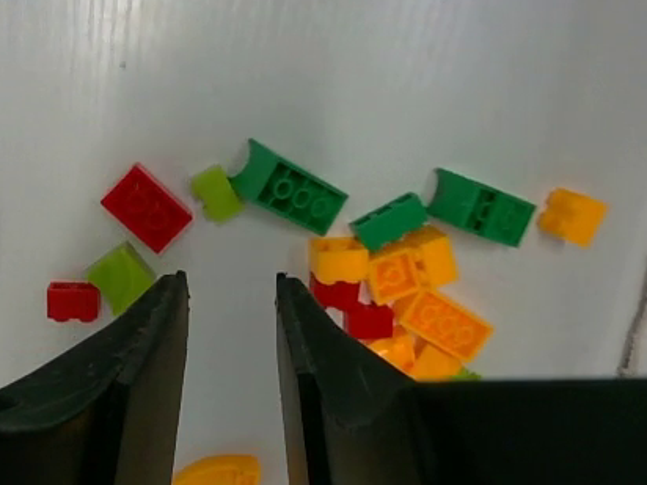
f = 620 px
the green brick located at column 270, row 181 approach-axis distance ahead of gripper (cm): 4.4
the green brick located at column 270, row 181 left or right of hand: right
side offset from the fingertips to the orange curved lego located at column 222, row 479 (cm): left: 0.6
viewer distance to the orange curved lego located at column 222, row 479 (cm): 21.8
